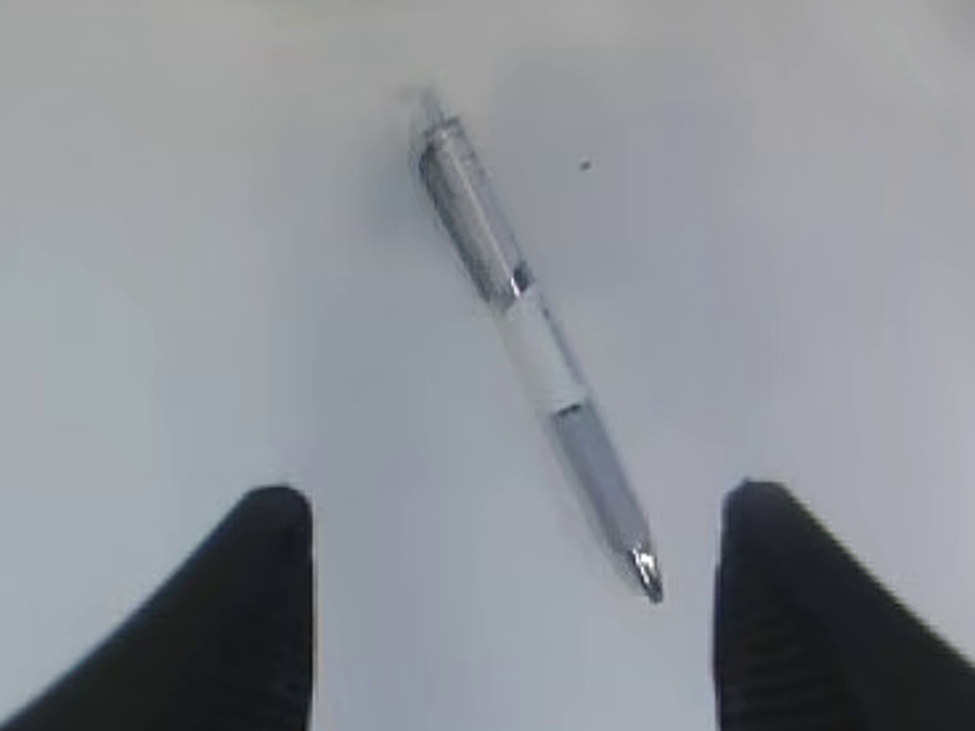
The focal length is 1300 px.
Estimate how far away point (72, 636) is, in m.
0.31
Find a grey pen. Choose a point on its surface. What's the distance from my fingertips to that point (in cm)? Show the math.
Where the fingertips would meet: pixel (519, 578), depth ≈ 12.0 cm
Grey pen: pixel (449, 165), depth ≈ 34.5 cm
Forward = object depth - fingertip depth = 34.5 - 12.0 = 22.5 cm
Right of the fingertips ≈ -1.5 cm
Down from the fingertips ≈ -5.0 cm
Total distance = sqrt(forward^2 + right^2 + down^2) = sqrt(22.5^2 + (-1.5)^2 + (-5.0)^2) = 23.1 cm
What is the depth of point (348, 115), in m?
0.35
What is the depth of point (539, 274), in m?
0.35
